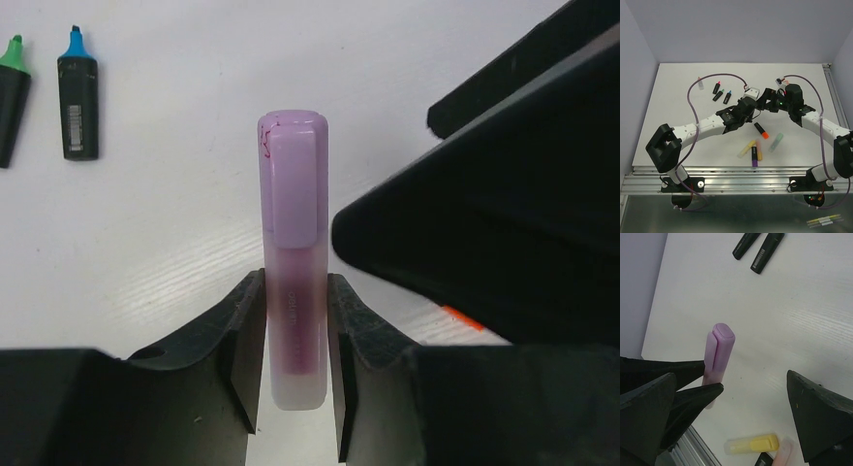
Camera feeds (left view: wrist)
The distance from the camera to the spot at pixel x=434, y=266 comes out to 80 millimeters.
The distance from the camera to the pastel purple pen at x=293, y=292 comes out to 140 millimeters.
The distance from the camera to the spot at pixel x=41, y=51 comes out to 287 millimeters.
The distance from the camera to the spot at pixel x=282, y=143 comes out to 123 millimeters.
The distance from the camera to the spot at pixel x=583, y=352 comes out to 34 millimeters.
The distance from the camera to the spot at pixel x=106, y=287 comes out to 278 millimeters.
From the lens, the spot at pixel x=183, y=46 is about 286 millimeters away.
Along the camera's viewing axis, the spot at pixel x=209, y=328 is 90 millimeters out.
